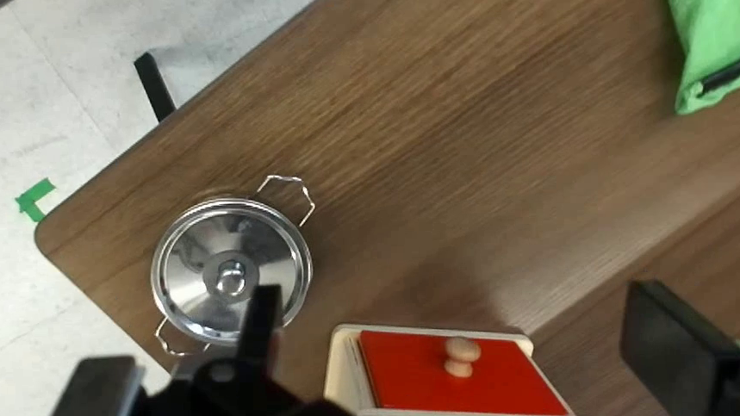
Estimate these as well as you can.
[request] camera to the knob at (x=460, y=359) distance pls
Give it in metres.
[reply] 0.394 m
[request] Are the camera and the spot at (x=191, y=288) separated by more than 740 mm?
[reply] No
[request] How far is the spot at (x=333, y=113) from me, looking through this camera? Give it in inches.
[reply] 15.8 in
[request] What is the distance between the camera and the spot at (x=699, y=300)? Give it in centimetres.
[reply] 47.5 cm
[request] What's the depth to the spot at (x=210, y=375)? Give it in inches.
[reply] 4.3 in
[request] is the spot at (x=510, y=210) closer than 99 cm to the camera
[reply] Yes
